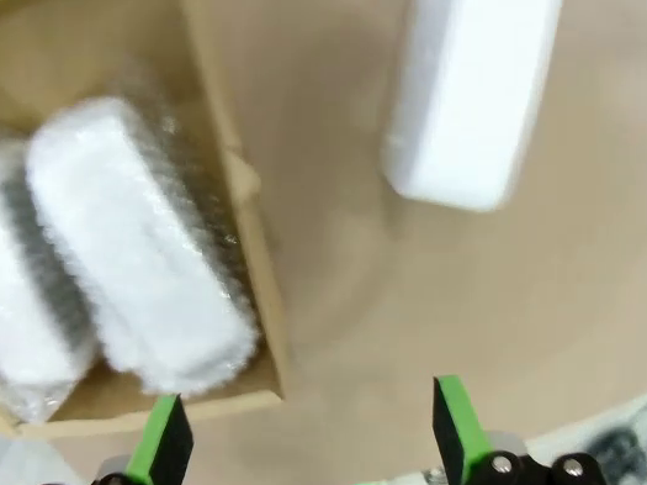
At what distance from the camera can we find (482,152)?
191 millimetres

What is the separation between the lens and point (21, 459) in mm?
1131

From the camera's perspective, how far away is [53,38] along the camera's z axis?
206 mm

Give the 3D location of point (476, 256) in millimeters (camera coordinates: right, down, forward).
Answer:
(106, 8, 298)

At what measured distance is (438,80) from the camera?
17.9 centimetres

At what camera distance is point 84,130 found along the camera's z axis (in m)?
0.165

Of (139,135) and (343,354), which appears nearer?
(139,135)

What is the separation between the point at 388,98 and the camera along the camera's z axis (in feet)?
0.809

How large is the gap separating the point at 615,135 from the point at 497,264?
0.131m

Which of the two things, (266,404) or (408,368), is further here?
(408,368)

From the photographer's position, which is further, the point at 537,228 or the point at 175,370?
the point at 537,228

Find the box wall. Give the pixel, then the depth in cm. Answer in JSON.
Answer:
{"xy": [254, 253], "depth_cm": 19.7}

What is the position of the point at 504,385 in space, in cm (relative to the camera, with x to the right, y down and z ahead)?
(16.2, 12.4, 36.1)

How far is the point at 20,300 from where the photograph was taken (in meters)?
0.192

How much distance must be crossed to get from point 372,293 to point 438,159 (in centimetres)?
13.4

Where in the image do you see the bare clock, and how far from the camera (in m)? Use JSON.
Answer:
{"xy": [472, 84], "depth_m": 0.177}

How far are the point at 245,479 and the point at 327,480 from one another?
0.262 ft

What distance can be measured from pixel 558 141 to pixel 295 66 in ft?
0.578

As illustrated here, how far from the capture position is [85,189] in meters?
0.171
